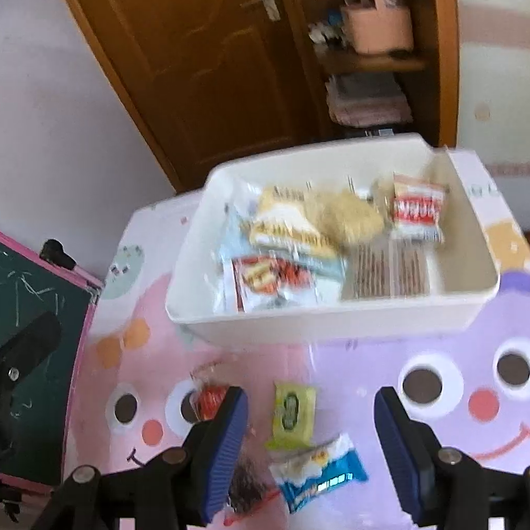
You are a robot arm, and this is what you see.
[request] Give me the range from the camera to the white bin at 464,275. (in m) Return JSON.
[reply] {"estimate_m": 0.314}
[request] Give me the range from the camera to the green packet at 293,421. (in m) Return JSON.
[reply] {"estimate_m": 0.288}
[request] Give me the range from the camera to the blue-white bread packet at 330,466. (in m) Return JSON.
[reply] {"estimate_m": 0.259}
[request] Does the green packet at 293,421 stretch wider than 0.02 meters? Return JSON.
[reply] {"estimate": true}
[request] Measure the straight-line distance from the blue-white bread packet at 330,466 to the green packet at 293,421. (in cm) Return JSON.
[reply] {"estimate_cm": 5.6}
